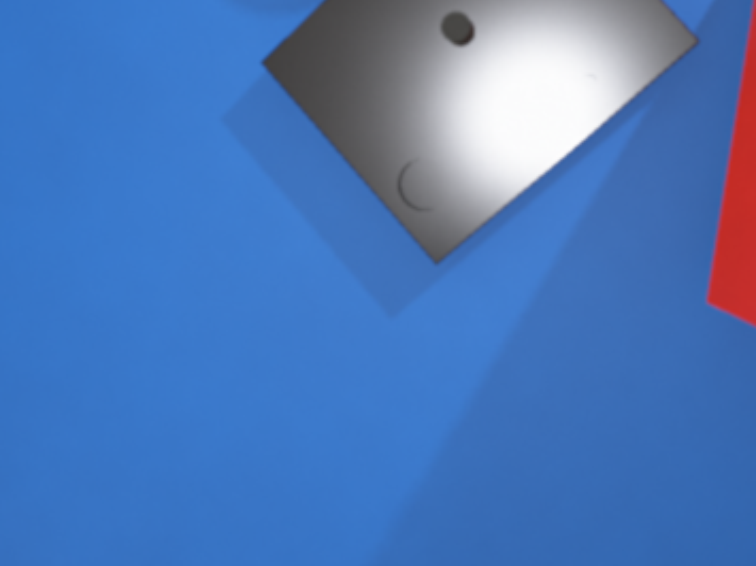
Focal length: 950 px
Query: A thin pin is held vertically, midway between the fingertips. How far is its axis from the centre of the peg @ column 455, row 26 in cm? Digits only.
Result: 10.4
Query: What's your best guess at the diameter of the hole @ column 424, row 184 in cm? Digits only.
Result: 1.6
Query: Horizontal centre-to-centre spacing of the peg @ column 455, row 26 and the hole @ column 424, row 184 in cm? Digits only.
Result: 4.6
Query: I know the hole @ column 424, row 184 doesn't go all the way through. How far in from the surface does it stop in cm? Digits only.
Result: 0.4
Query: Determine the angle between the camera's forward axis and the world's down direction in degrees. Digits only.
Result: 14
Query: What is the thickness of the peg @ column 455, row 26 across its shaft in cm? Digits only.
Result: 0.8
